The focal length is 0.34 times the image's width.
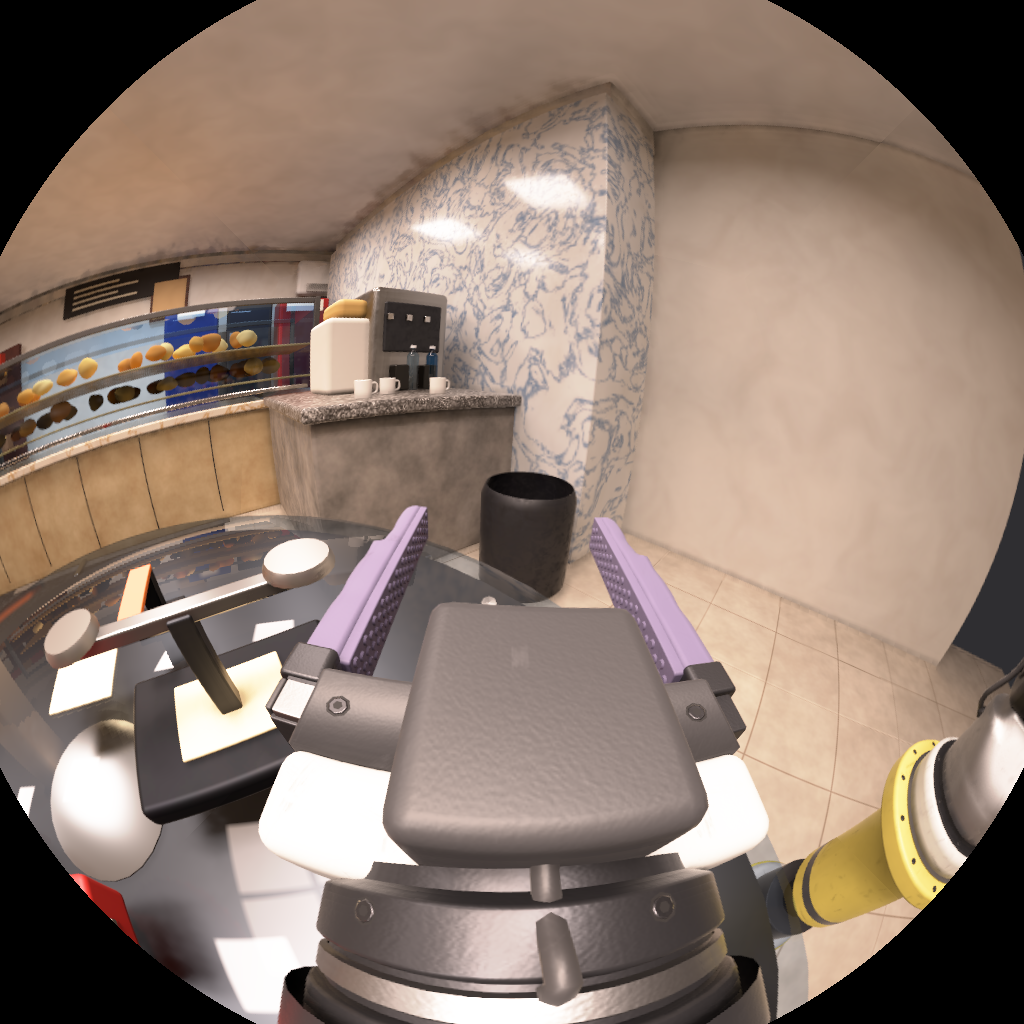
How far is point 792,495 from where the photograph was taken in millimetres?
1606

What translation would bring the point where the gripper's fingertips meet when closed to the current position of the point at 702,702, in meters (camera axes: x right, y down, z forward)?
(0.039, 0.031, -0.114)

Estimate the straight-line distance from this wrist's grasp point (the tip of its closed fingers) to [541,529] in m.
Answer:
1.370

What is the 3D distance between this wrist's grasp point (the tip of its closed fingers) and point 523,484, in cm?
178.0

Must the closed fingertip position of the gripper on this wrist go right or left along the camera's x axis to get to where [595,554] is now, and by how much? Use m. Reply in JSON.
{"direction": "right", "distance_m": 0.040}

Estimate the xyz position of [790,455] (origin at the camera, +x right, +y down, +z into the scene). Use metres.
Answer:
(1.657, -0.336, 1.566)

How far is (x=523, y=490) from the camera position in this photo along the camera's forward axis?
195.4cm

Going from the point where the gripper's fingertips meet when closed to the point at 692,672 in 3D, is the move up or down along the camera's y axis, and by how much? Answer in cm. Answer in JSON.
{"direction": "down", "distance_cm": 3.3}

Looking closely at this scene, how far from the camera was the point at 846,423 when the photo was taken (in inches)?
49.45

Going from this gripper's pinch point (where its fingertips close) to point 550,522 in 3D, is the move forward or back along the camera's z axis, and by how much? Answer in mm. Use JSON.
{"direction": "forward", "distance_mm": 1362}

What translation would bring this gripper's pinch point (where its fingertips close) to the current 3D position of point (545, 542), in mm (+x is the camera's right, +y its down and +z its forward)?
(154, 131, 1396)

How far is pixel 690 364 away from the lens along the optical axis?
73.81 inches

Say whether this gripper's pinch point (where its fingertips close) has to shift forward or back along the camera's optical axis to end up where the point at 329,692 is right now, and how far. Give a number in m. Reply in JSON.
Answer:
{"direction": "back", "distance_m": 0.116}

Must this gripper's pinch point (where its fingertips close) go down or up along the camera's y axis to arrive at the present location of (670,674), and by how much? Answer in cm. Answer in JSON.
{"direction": "down", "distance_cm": 3.5}

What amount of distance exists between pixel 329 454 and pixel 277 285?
16.416 ft

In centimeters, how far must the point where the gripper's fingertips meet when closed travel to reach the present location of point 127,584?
51.8

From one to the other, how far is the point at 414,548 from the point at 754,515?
7.551ft

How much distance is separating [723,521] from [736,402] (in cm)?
77.4

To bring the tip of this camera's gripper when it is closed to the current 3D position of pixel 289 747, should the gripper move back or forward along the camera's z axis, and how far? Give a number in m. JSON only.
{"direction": "forward", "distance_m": 0.035}

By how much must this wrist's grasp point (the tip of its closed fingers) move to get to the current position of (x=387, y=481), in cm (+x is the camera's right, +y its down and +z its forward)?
(-60.8, -15.7, 143.9)
